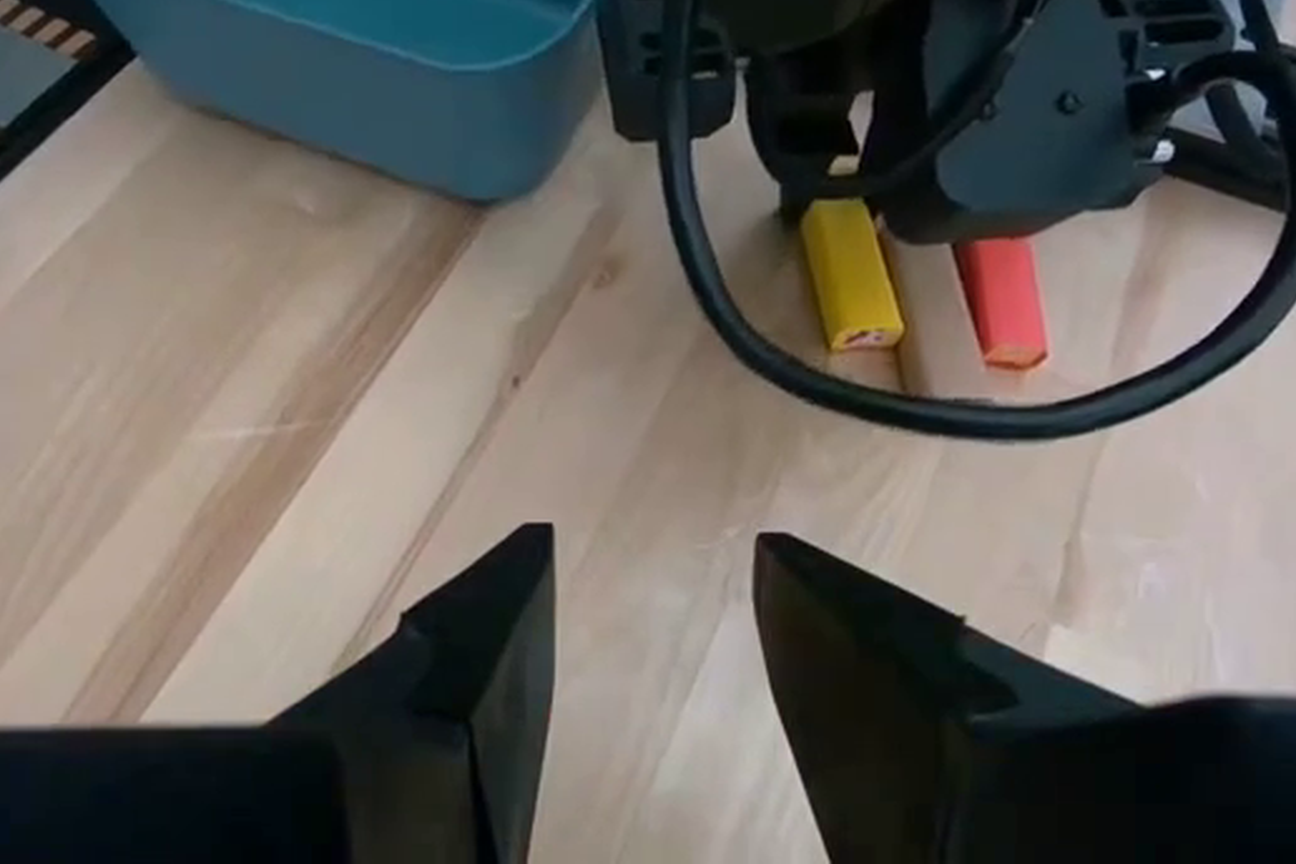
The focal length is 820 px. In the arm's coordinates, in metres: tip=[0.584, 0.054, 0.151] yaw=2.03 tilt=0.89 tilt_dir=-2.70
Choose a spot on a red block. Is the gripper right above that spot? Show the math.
Red block: pixel (993, 259)
Where the gripper would land: (602, 739)
Error right in the image: about 0.145 m
Error up in the image: about 0.164 m
Image right, in the arm's axes = (cos(yaw), sin(yaw)) = (cos(2.03), sin(2.03)) = (-0.443, 0.896)
Image up, in the arm's axes = (-sin(yaw), cos(yaw)) = (-0.896, -0.443)
Move = error right * image right + error up * image up = 0.145 * (-0.443, 0.896) + 0.164 * (-0.896, -0.443) = (-0.211, 0.057) m
Goal = tip + move = (0.584, 0.054) + (-0.211, 0.057) = (0.373, 0.111) m
Length of the move = sqrt((-0.211)^2 + 0.057^2) = 0.219 m
Lined up (within 0.02 m)? 0.219 >= 0.02, so no
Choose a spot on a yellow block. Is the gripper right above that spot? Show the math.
Yellow block: pixel (860, 312)
Where the gripper would land: (602, 739)
Error right in the image: about 0.091 m
Error up in the image: about 0.139 m
Image right, in the arm's axes = (cos(yaw), sin(yaw)) = (cos(2.03), sin(2.03)) = (-0.443, 0.896)
Image up, in the arm's axes = (-sin(yaw), cos(yaw)) = (-0.896, -0.443)
Move = error right * image right + error up * image up = 0.091 * (-0.443, 0.896) + 0.139 * (-0.896, -0.443) = (-0.165, 0.020) m
Goal = tip + move = (0.584, 0.054) + (-0.165, 0.020) = (0.419, 0.074) m
Length of the move = sqrt((-0.165)^2 + 0.020^2) = 0.166 m
Lined up (within 0.02 m)? 0.166 >= 0.02, so no
